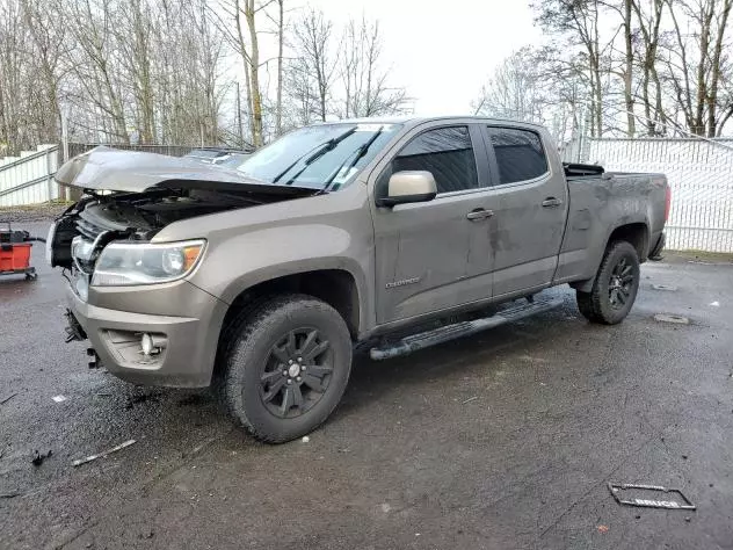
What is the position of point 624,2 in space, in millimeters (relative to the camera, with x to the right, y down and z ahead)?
(9883, -10416, 23578)

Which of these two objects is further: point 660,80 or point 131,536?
point 660,80

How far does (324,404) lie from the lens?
366 cm

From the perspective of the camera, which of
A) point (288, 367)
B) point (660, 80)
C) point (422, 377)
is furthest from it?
point (660, 80)

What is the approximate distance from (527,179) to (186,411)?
3.07 m

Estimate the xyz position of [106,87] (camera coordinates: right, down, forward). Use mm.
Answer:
(-11908, -8566, 28156)

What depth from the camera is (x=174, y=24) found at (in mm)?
27812

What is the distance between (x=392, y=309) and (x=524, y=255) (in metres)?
1.44

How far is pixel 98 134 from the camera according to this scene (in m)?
30.8

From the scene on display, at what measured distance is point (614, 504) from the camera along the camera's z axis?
2930mm

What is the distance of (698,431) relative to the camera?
3.77 meters

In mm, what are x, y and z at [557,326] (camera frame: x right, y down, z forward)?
(1908, 516, 6156)

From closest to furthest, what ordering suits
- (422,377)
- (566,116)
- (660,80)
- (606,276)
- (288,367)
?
(288,367), (422,377), (606,276), (566,116), (660,80)

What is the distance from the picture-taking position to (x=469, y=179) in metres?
4.42

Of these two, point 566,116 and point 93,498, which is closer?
point 93,498

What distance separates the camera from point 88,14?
26.3 meters

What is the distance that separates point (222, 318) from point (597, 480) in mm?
2096

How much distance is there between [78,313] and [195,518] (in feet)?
4.51

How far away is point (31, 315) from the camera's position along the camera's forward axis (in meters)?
6.25

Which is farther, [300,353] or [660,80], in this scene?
[660,80]

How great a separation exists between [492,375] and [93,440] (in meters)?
2.79

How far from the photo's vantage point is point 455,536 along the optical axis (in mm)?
2668

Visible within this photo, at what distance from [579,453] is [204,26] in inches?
1125
